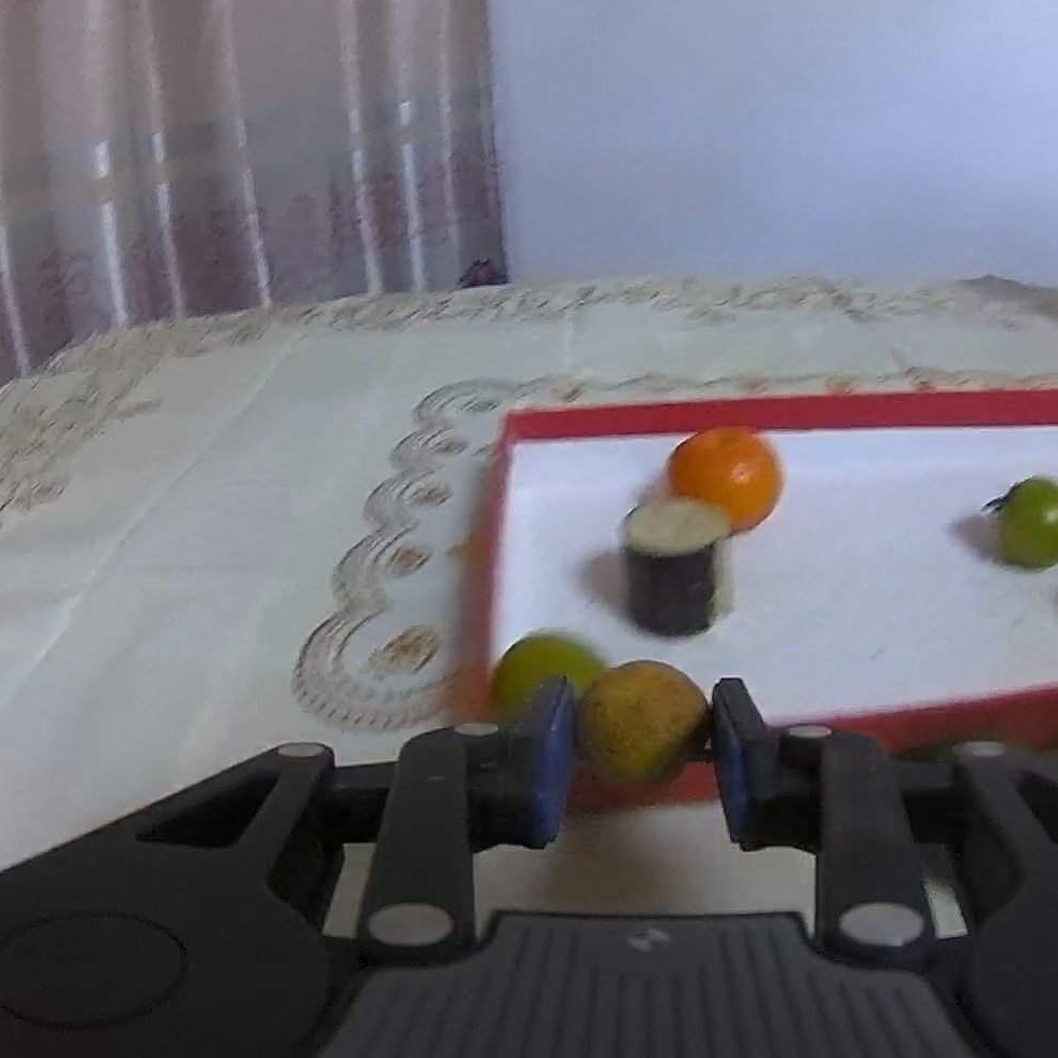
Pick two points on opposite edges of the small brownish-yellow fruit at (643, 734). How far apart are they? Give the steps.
Physical span ≈ 2.3 cm
Endpoints: (643, 660), (643, 783)
Apparent span = 783 − 660 = 123 px
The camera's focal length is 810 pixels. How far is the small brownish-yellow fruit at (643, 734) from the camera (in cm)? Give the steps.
Distance from the camera = focal length × physical span / apparent span = 810 × 2.3 / 123 = 15.1 cm
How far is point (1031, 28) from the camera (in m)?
0.915
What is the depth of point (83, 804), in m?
0.189
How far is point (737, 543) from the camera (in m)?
0.313
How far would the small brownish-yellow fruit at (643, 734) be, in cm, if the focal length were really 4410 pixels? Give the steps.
Distance from the camera = focal length × physical span / apparent span = 4410 × 2.3 / 123 = 82.5 cm
